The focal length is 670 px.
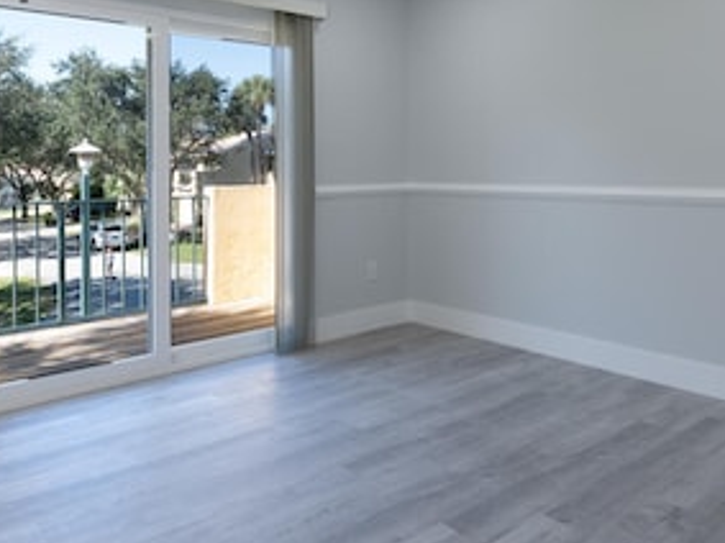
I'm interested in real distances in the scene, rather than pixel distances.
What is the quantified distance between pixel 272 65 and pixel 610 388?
274 centimetres

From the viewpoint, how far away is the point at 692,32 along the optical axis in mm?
3101

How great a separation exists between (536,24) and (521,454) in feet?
8.16

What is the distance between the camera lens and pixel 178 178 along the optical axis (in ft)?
12.8

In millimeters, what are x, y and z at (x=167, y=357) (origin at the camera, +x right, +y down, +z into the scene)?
(-1078, 440, 3912)

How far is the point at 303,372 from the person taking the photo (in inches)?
152

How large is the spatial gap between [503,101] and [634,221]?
1.15 m

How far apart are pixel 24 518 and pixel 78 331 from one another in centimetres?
171

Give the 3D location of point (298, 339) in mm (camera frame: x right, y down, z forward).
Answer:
(-390, 385, 4309)

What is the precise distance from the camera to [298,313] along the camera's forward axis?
428 cm

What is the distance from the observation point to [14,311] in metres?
3.63

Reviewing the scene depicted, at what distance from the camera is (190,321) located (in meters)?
4.42

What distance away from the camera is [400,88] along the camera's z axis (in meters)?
4.71

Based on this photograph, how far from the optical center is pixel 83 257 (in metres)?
3.84

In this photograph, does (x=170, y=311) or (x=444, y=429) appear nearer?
(x=444, y=429)

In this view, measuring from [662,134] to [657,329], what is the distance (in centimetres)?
102

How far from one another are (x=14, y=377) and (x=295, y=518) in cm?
192

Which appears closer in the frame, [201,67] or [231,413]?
[231,413]

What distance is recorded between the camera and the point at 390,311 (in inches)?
192

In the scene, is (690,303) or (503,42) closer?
(690,303)

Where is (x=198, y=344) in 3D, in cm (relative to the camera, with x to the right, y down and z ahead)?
(-95, 39, 408)
